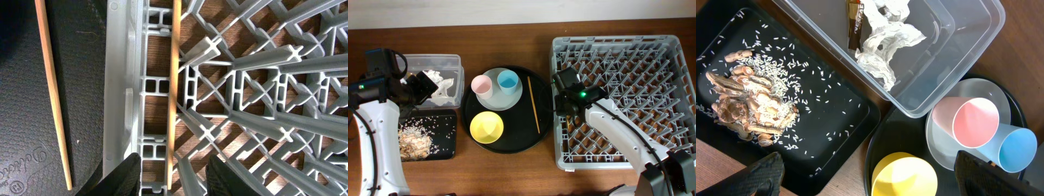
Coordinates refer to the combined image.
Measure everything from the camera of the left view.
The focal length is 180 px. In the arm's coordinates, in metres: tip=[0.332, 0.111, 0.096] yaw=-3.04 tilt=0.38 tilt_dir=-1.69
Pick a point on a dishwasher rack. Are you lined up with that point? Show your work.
Dishwasher rack: pixel (121, 82)
Going straight down, the gripper lands at: (165, 129)
Gap right in the image ≈ -0.028 m
Gap up in the image ≈ 0.043 m
Image right, in the arm's axes = (cos(yaw), sin(yaw)) = (cos(-3.04), sin(-3.04)) = (-0.995, -0.101)
Image up, in the arm's axes = (-sin(yaw), cos(yaw)) = (0.101, -0.995)
Move = gap right * image right + gap up * image up = -0.028 * (-0.995, -0.101) + 0.043 * (0.101, -0.995) = (0.032, -0.040) m
Goal = tip + move = (0.332, 0.111) + (0.032, -0.040) = (0.364, 0.071) m
Distance to move = sqrt(0.032^2 + (-0.040)^2) = 0.051 m
Lined up (within 0.02 m)? 0.051 >= 0.02, so no
